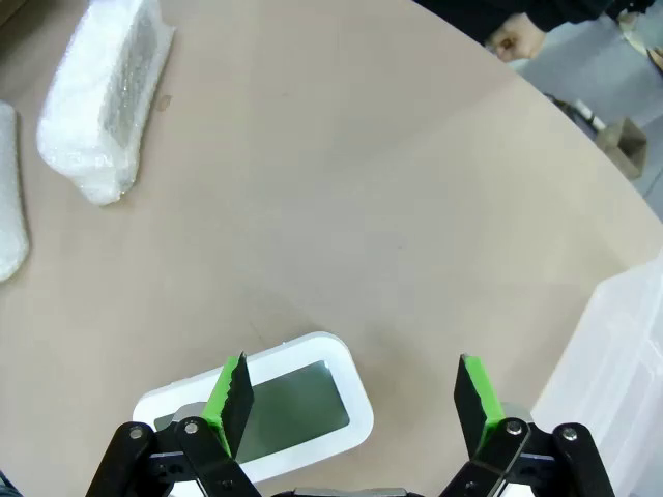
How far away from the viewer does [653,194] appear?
136.5 cm

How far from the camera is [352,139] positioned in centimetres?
27.3

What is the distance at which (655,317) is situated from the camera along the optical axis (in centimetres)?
16.8

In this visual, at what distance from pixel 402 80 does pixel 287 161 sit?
0.402ft

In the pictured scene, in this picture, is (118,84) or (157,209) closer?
(118,84)

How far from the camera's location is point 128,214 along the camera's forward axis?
0.247 m

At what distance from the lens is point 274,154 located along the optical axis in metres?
0.265

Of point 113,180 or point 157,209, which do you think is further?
point 157,209

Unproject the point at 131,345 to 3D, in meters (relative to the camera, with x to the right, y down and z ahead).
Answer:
(-0.140, 0.062, 0.232)

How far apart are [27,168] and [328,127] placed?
10.44 inches

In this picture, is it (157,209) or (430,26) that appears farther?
(430,26)

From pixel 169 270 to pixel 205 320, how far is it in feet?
0.142

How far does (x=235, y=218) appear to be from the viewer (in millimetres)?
254

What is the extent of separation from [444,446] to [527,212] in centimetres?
19.5

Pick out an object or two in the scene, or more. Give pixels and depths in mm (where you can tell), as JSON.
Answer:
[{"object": "unwrapped clock", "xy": [311, 399], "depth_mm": 198}, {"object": "clear plastic bin", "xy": [621, 362]}]

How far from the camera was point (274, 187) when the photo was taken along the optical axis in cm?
26.0

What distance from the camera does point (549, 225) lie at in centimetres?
28.0

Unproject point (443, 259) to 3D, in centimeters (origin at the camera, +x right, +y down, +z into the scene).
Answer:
(8.1, 0.2, 26.5)
